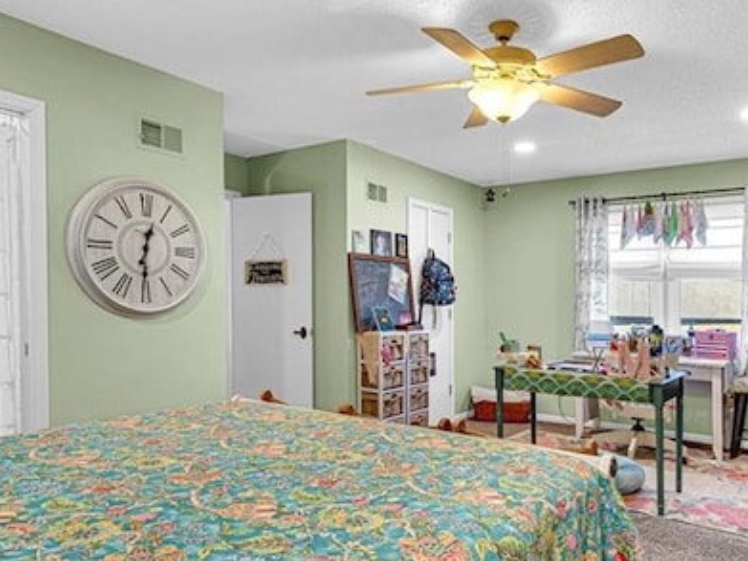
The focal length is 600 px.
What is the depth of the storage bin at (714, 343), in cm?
509.0
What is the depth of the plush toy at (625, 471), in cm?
377.3
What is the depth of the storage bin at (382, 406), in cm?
475.2
